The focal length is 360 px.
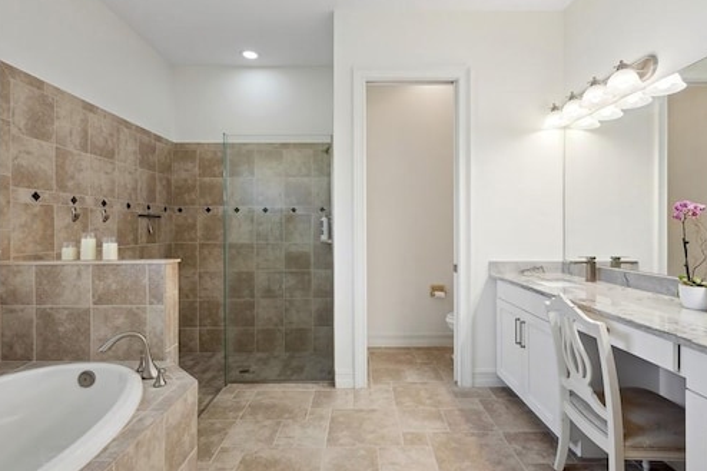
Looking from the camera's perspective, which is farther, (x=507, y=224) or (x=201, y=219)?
(x=201, y=219)

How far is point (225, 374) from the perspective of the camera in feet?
9.35

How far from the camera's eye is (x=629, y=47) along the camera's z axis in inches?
81.4

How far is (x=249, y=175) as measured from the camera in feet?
10.0

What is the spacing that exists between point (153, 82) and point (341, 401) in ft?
10.1

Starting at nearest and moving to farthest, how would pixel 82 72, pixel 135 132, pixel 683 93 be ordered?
pixel 683 93 → pixel 82 72 → pixel 135 132

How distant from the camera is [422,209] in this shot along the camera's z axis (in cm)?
359

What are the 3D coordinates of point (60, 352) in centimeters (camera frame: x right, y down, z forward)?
(-144, 57, 182)

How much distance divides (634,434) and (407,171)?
2.66 meters

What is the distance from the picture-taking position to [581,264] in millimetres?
2463

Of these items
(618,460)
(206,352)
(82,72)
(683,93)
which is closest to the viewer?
(618,460)

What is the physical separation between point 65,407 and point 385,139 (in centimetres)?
301

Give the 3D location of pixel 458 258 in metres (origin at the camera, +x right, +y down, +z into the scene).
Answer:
(0.78, 0.17, 2.68)

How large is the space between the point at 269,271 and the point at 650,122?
276 centimetres

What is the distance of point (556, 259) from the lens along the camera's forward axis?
2.66 m

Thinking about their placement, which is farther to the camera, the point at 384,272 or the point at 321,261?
the point at 384,272

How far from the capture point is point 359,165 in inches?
102

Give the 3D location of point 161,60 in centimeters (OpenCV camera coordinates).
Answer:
(-176, -161, 332)

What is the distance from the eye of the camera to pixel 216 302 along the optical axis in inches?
139

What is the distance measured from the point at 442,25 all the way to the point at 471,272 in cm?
181

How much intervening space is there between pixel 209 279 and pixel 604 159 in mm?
3383

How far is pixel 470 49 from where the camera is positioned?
2.60 meters
